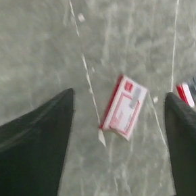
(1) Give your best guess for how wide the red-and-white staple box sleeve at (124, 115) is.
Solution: Approx. 4.0 cm.
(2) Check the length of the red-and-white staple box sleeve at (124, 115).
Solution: Approx. 6.4 cm.
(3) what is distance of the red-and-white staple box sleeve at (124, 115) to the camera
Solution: Approx. 31.2 cm.
